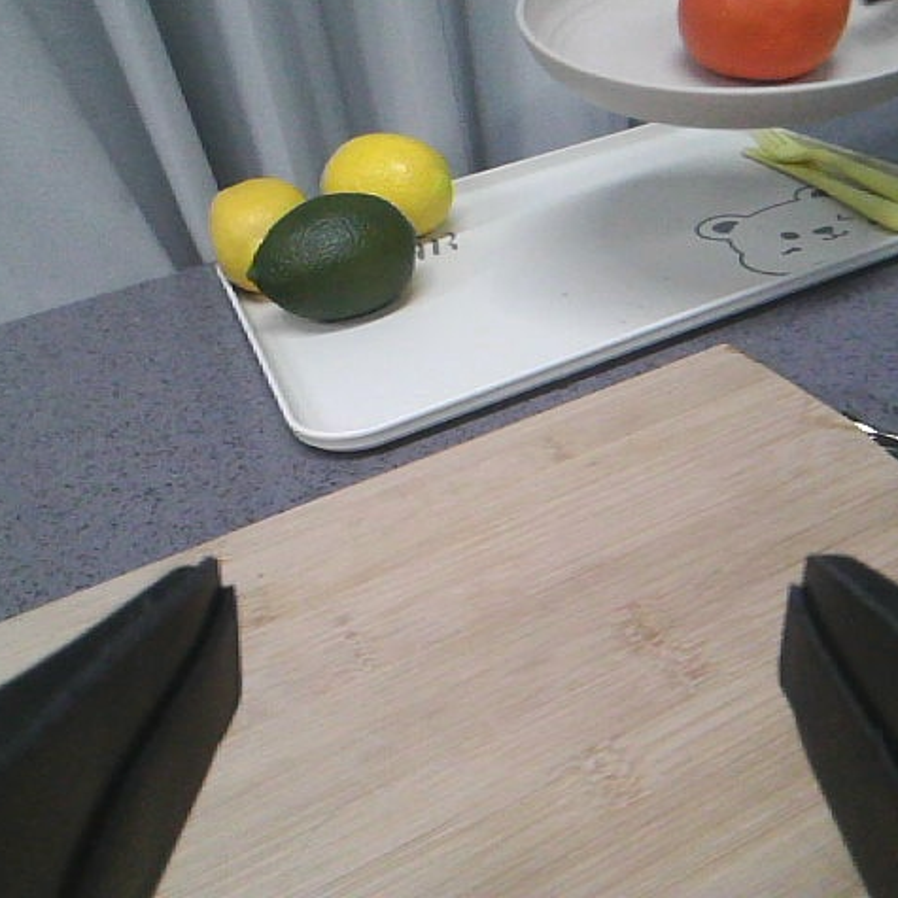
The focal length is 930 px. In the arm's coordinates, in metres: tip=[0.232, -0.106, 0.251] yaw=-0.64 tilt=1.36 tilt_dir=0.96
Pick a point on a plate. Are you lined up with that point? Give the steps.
Plate: at (607, 42)
Where the gripper would land if lowered straight down: below the picture
Gap right in the picture ≈ 0.049 m
Gap up in the picture ≈ 0.403 m
Picture right, in the arm's axes = (cos(yaw), sin(yaw)) = (cos(-0.64), sin(-0.64)) = (0.802, -0.597)
Picture up, in the arm's axes = (-sin(yaw), cos(yaw)) = (0.597, 0.802)
Move = gap right × picture right + gap up × picture up = 0.049 × (0.802, -0.597) + 0.403 × (0.597, 0.802) = (0.280, 0.294) m
Target = tip + move = (0.232, -0.106) + (0.280, 0.294) = (0.512, 0.188) m
Length of the move = √(0.280² + 0.294²) = 0.406 m
Lined up (within 0.02 m)? 0.406 ≥ 0.02, so no
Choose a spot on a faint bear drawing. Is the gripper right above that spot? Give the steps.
Faint bear drawing: at (789, 237)
Where the gripper would land if lowered straight down: below the picture
Gap right in the picture ≈ 0.145 m
Gap up in the picture ≈ 0.392 m
Picture right, in the arm's axes = (cos(yaw), sin(yaw)) = (cos(-0.64), sin(-0.64)) = (0.802, -0.597)
Picture up, in the arm's axes = (-sin(yaw), cos(yaw)) = (0.597, 0.802)
Move = gap right × picture right + gap up × picture up = 0.145 × (0.802, -0.597) + 0.392 × (0.597, 0.802) = (0.350, 0.228) m
Target = tip + move = (0.232, -0.106) + (0.350, 0.228) = (0.582, 0.122) m
Length of the move = √(0.350² + 0.228²) = 0.418 m
Lined up (within 0.02 m)? 0.418 ≥ 0.02, so no
